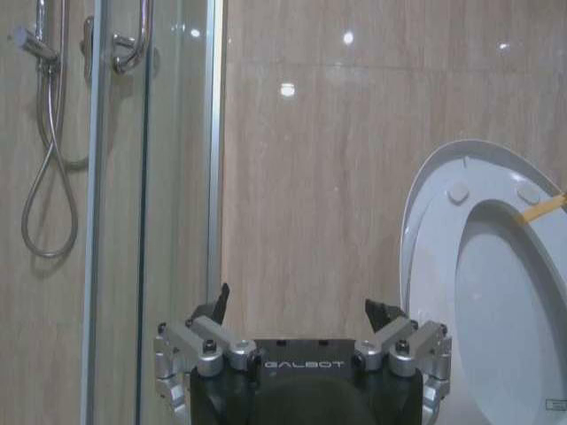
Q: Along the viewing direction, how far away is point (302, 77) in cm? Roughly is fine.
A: Somewhere near 86 cm.
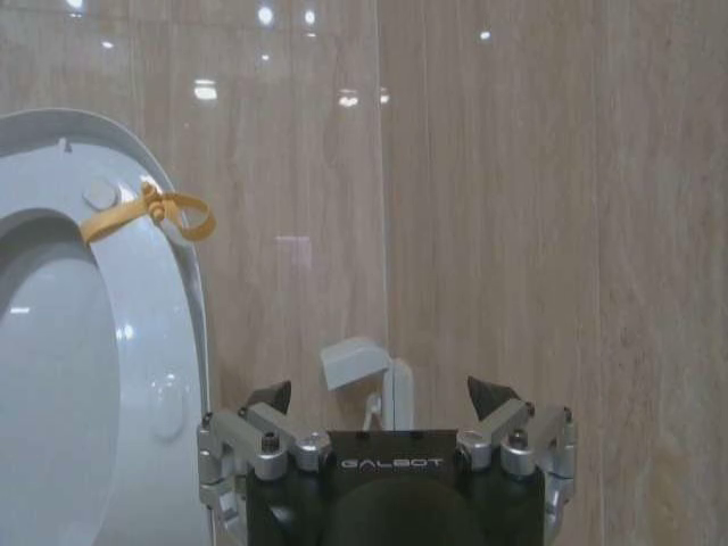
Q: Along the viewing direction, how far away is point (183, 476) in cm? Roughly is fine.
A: Somewhere near 35 cm.
